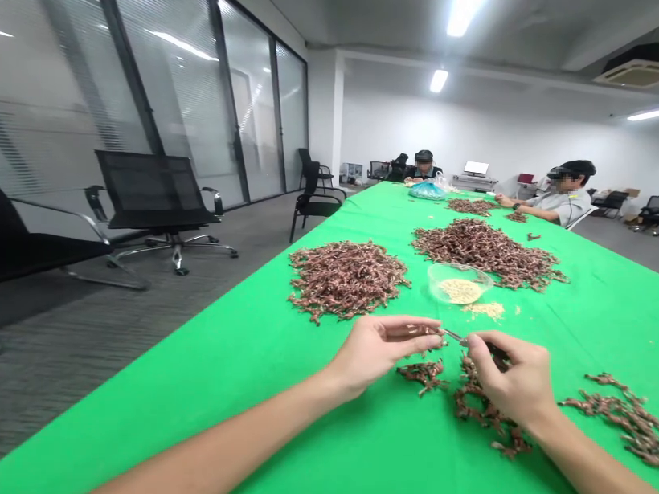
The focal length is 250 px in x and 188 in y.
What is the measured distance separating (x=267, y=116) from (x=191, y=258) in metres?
6.29

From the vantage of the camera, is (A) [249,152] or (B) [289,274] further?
(A) [249,152]

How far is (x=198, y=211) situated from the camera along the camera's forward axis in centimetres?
288.9

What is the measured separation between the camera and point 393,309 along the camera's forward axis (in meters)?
0.46

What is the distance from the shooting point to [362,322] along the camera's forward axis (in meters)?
0.29

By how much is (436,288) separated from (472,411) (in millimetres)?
303

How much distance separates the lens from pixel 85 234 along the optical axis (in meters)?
1.59

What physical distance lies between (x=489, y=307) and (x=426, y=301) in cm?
13.5

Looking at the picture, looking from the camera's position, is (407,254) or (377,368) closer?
(377,368)

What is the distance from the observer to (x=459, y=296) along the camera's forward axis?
48.1cm

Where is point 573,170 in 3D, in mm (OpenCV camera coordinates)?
(1702, -742, 1440)

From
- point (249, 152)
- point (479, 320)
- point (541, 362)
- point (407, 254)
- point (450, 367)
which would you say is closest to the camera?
point (541, 362)

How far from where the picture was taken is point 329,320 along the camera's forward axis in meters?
0.44

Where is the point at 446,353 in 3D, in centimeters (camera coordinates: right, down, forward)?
(17.2, 21.5, 34.5)

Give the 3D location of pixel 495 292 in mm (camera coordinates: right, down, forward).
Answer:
(374, 140, 504)

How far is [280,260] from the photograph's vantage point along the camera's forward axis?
681 mm

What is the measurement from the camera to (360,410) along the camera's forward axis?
0.911 feet

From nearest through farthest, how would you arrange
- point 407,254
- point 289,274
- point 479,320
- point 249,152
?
point 479,320 < point 289,274 < point 407,254 < point 249,152

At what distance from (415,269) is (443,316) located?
0.21 m

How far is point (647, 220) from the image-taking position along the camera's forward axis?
4628 millimetres

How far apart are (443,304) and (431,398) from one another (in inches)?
9.31

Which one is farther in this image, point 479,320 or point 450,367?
point 479,320

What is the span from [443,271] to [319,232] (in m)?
0.50
